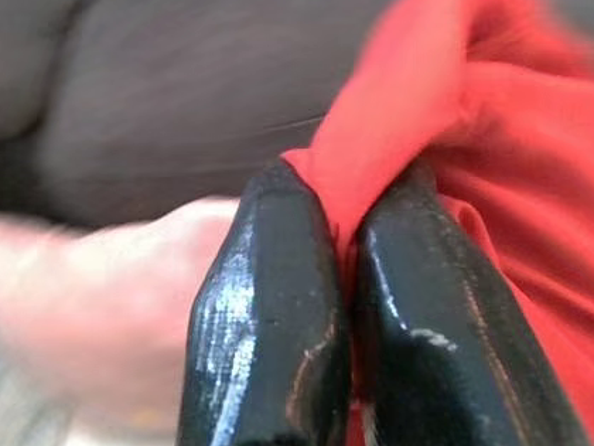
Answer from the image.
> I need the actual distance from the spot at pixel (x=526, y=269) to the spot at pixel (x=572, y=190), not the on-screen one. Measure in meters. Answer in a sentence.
The actual distance between the spot at pixel (x=526, y=269) and the spot at pixel (x=572, y=190) is close to 0.019 meters.
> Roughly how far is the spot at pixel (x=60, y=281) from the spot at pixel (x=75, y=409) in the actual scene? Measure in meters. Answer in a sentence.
The spot at pixel (x=75, y=409) lies at a distance from the spot at pixel (x=60, y=281) of about 0.243 meters.
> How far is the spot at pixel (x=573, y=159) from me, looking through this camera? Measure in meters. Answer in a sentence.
The spot at pixel (x=573, y=159) appears at a camera distance of 0.110 meters.
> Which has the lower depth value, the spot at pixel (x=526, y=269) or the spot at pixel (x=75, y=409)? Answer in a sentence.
Between the spot at pixel (x=526, y=269) and the spot at pixel (x=75, y=409), the lens is nearest to the spot at pixel (x=526, y=269).
